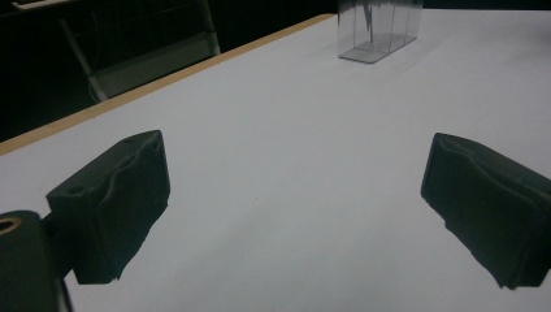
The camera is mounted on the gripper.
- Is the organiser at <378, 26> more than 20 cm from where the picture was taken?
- yes
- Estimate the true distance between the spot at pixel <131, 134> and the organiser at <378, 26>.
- about 33.2 cm
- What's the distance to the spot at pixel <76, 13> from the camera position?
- about 88.6 cm
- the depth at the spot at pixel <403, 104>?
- about 29.1 cm
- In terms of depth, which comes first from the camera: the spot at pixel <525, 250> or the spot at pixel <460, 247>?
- the spot at pixel <525, 250>
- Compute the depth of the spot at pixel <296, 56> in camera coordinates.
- about 44.9 cm
